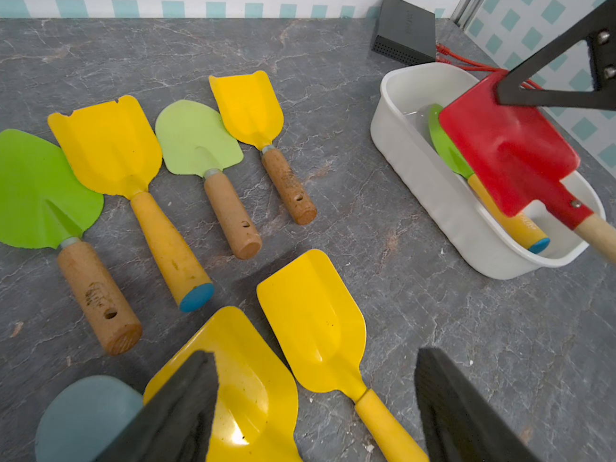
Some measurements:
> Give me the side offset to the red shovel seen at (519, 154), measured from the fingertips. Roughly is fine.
right 158 millimetres
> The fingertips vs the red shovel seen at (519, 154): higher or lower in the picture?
lower
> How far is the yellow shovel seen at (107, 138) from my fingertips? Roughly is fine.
277 millimetres
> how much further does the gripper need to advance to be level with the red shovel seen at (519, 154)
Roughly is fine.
164 millimetres
